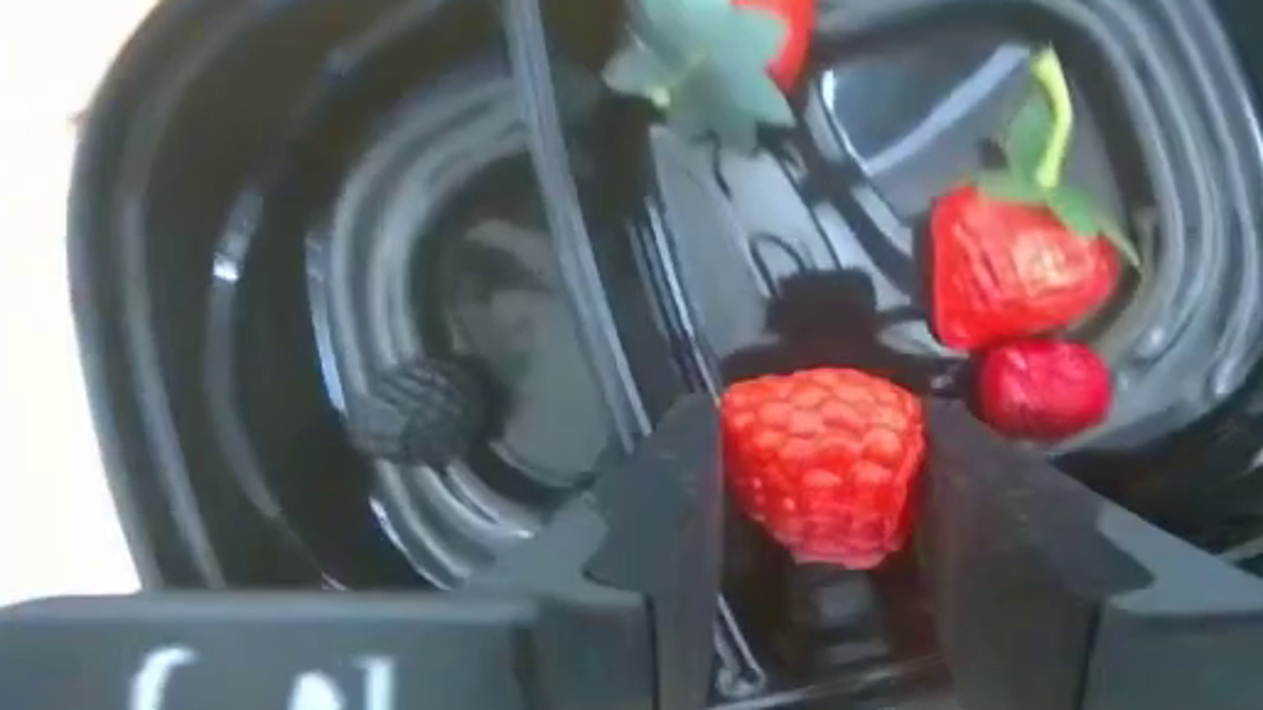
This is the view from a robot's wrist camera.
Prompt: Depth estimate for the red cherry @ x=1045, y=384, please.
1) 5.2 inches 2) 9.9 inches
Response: 1

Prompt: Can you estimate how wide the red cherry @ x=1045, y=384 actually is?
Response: 0.9 inches

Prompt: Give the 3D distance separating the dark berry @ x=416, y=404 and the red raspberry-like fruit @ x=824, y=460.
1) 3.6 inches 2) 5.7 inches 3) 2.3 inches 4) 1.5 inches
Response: 1

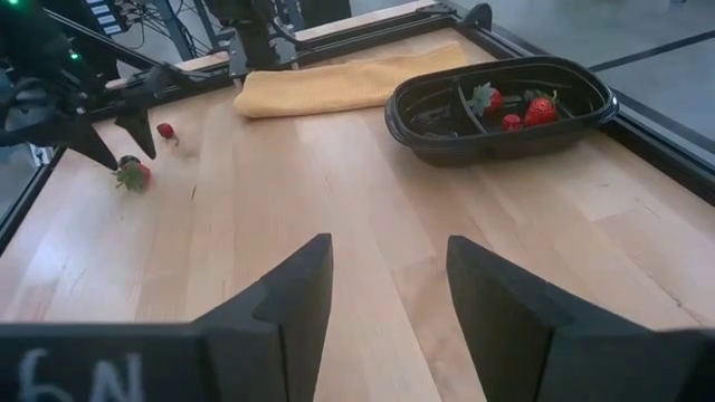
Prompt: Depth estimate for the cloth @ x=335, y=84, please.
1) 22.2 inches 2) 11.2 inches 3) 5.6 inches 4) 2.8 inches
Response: 1

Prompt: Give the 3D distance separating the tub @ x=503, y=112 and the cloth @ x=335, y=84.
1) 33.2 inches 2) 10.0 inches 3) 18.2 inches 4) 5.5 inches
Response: 2

